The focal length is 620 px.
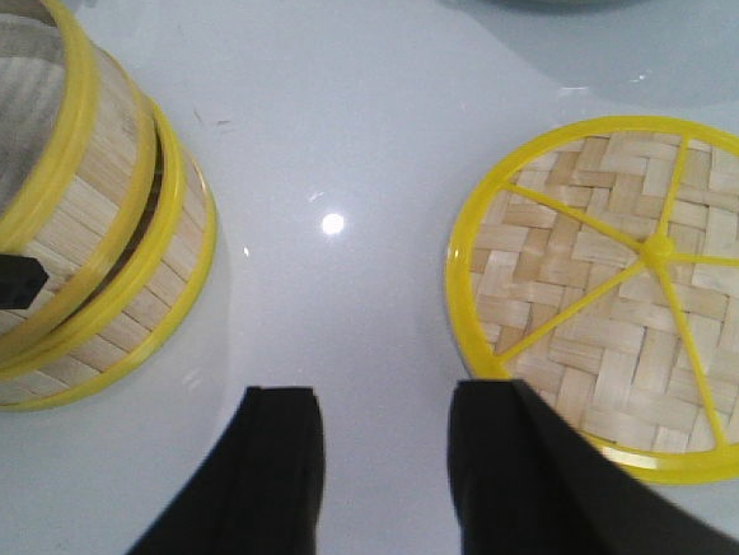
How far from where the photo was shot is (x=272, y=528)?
7.0 centimetres

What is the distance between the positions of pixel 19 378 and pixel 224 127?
0.224m

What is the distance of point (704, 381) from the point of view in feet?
1.034

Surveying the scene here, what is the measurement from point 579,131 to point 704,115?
0.091 meters

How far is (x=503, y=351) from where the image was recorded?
34.2 centimetres

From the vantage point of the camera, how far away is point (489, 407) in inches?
3.92

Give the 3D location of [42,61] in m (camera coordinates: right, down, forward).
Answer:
(-0.193, -0.127, 0.370)

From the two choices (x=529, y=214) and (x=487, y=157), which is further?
(x=487, y=157)

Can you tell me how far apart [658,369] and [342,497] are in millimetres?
177

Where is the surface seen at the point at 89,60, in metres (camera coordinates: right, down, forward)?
(-0.139, -0.108, 0.312)

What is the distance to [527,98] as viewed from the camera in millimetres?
439

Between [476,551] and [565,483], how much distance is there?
1.9 centimetres

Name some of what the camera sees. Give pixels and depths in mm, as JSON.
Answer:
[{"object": "stacked baskets", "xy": [90, 223], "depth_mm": 303}]

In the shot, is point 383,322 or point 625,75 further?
point 625,75

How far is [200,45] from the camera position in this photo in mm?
504

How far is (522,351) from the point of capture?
338 millimetres

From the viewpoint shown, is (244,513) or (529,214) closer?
(244,513)

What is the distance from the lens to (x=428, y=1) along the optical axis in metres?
0.490
